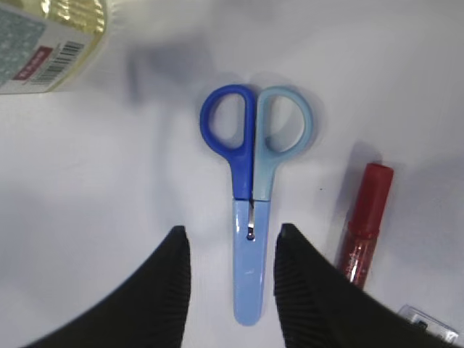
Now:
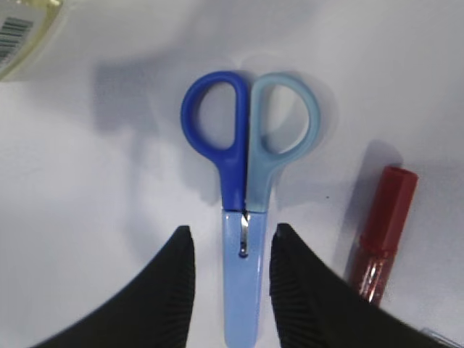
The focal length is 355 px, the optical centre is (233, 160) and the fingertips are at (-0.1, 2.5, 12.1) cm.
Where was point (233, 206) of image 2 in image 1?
[242, 195]
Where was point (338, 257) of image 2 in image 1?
[330, 240]
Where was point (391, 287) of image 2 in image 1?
[375, 264]
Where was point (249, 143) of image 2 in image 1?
[256, 143]
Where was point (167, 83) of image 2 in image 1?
[188, 94]
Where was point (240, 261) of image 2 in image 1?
[247, 242]
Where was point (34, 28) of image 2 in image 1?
[84, 49]
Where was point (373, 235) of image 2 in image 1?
[358, 221]
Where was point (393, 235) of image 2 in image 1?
[375, 220]
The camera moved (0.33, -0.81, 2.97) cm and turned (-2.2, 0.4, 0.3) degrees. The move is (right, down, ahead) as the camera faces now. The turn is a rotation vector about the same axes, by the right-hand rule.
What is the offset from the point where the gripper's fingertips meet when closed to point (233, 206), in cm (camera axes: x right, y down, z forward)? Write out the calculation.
Match in image 1: (242, 195)
Lens distortion: small
Corrected for the turn = (242, 195) rotated by (2.2, -0.4, -0.3) degrees = (240, 181)
Disparity in y = 181 - 206 = -25 px
Pixels from centre = 181 - 160 = 21 px
Depth = (focal length * move down - pixels from centre * move ahead) / disparity = (355 * (-0.81) - 21 * 2.97) / (-25) = (-287.55 - 62.37) / (-25) = -349.92 / (-25) = 14.0 cm
Right of the camera = (x - centre x) * depth / focal length = (233 - 233) * 14.0 / 355 = 0.0 cm
Down from the camera = (y - centre y) * depth / focal length = (206 - 160) * 14.0 / 355 = 1.8 cm
Offset = (right, down, depth) - fingertips = (0.0, 1.8, 14.0) - (-0.1, 2.5, 12.1) = (0.1, -0.7, 1.9) cm
Would closing now pinch that exact spot? no
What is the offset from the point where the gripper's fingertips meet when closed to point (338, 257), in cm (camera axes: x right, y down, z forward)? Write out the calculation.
Match in image 1: (330, 240)
Lens distortion: small
Corrected for the turn = (330, 240) rotated by (2.2, -0.4, -0.3) degrees = (327, 225)
Disparity in y = 225 - 257 = -32 px
Pixels from centre = 225 - 160 = 65 px
Depth = (focal length * move down - pixels from centre * move ahead) / disparity = (355 * (-0.81) - 65 * 2.97) / (-32) = (-287.55 - 193.05) / (-32) = -480.6 / (-32) = 15.0 cm
Right of the camera = (x - centre x) * depth / focal length = (338 - 233) * 15.0 / 355 = 4.4 cm
Down from the camera = (y - centre y) * depth / focal length = (257 - 160) * 15.0 / 355 = 4.1 cm
Offset = (right, down, depth) - fingertips = (4.4, 4.1, 15.0) - (-0.1, 2.5, 12.1) = (4.5, 1.6, 2.9) cm
Would closing now pinch that exact spot? no
